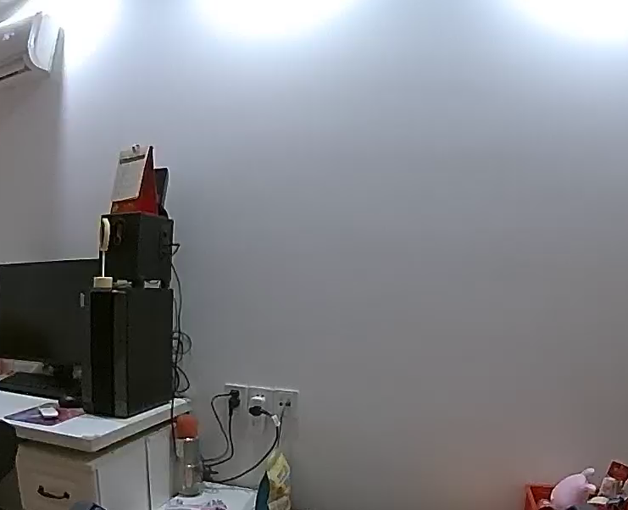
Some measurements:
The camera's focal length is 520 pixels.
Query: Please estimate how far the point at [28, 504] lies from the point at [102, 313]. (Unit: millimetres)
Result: 587 millimetres
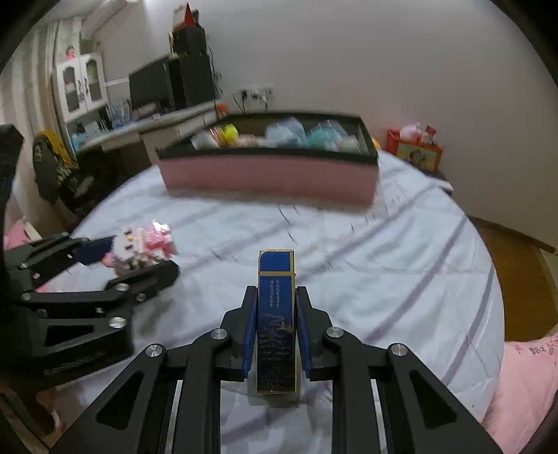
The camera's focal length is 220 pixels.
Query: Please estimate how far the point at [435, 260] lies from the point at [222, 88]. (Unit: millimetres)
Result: 1581 millimetres
